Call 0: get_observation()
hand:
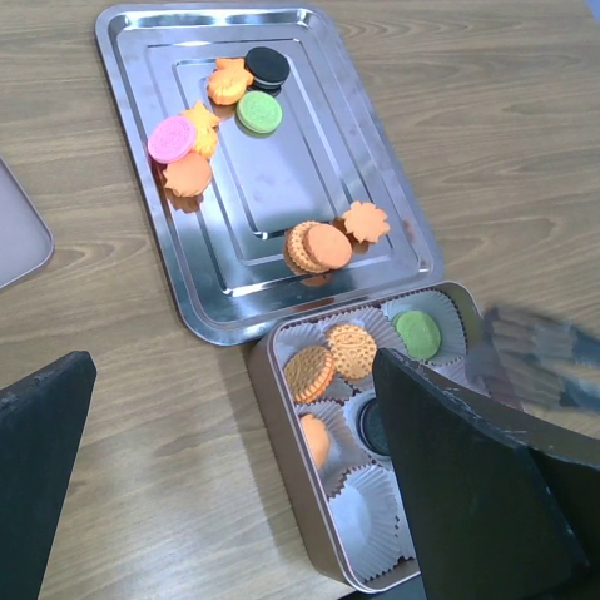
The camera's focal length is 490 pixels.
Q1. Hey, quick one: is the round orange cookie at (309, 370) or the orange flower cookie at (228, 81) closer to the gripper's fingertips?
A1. the round orange cookie

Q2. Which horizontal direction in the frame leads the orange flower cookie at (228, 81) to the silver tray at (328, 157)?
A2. right

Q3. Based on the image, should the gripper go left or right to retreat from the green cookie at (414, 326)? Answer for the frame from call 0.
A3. left

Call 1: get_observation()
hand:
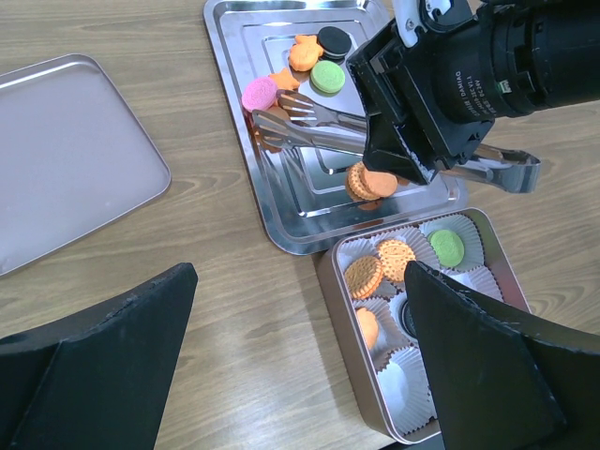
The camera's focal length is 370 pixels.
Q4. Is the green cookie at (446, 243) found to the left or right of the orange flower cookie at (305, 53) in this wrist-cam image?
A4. right

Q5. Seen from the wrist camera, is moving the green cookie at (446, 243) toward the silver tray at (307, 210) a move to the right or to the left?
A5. left

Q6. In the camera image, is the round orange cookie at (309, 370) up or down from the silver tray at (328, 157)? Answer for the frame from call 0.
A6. down

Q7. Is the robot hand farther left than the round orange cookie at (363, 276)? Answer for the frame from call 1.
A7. yes

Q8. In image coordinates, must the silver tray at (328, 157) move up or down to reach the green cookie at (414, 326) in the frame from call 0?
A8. down

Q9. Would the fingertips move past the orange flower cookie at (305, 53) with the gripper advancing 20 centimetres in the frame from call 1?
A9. no

